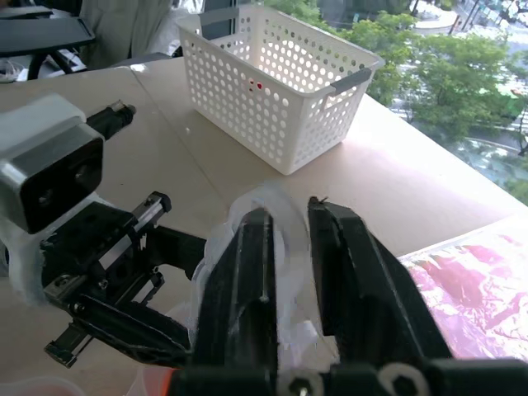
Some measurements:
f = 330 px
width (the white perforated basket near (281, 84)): 10.8 inches
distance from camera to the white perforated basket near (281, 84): 14.3 inches
